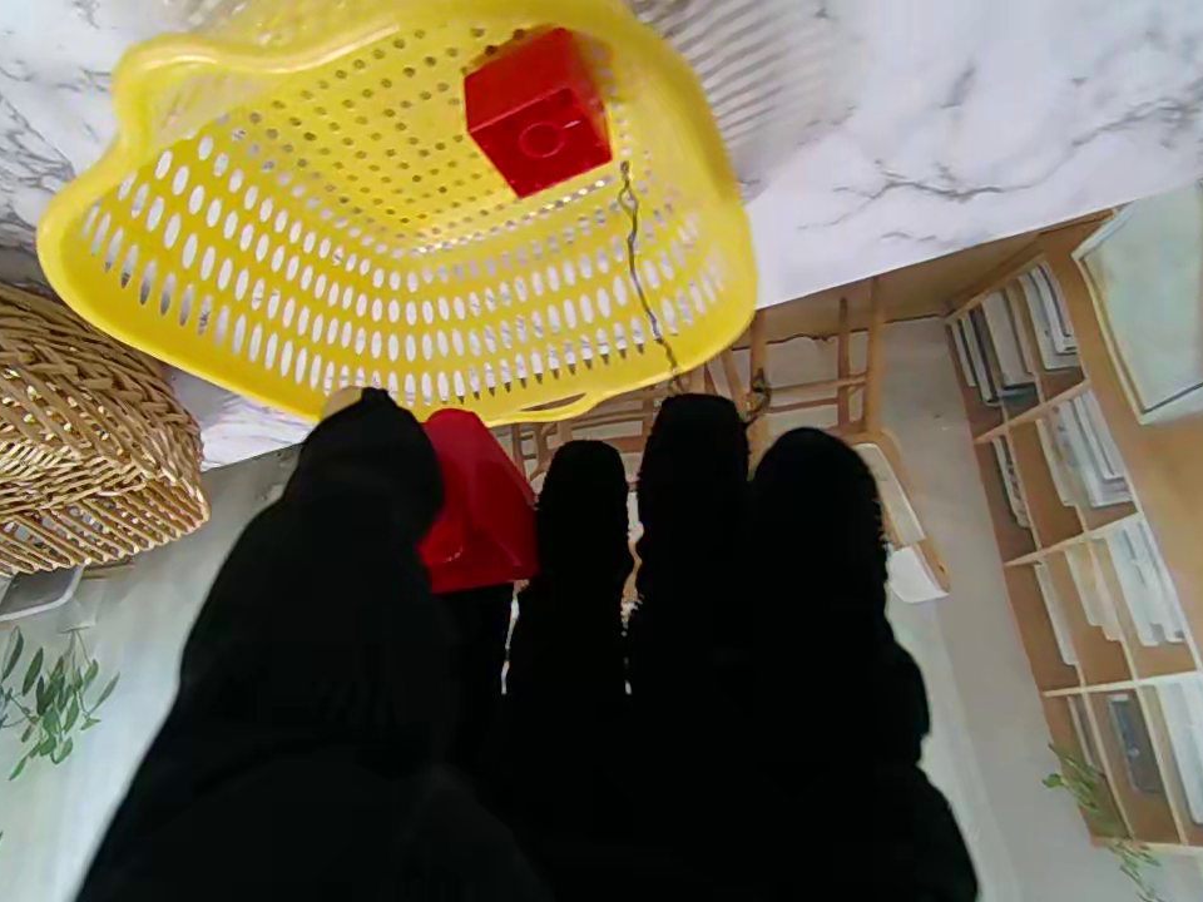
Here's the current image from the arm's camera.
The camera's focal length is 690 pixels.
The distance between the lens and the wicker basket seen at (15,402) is 25.0 cm.
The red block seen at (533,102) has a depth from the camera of 17.7 cm.
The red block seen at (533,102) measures 3.6 cm across.
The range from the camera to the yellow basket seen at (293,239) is 23.3 cm.
